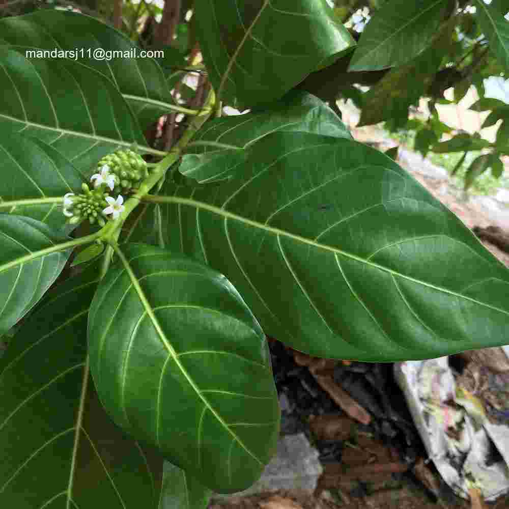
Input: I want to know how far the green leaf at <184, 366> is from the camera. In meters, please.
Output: Roughly 0.449 meters
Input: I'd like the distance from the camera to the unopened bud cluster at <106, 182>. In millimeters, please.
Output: Roughly 516 millimeters
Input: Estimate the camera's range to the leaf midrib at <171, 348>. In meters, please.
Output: Roughly 0.456 meters
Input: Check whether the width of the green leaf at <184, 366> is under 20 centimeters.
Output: Yes
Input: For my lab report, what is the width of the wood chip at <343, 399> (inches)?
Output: Roughly 1.0 inches
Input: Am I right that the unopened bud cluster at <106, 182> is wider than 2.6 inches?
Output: No
